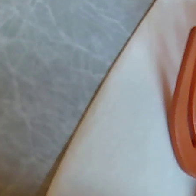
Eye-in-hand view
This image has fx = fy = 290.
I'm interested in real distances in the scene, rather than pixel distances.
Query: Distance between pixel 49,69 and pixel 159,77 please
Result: They're about 0.031m apart.
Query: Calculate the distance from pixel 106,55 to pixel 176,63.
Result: roughly 0.022m
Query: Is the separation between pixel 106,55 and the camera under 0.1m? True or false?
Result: True.
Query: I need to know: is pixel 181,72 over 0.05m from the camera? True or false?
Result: True.
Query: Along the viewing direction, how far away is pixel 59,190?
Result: Around 0.067m.
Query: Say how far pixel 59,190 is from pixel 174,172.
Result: Straight line: 0.035m.
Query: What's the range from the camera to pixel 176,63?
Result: It's about 0.082m away.
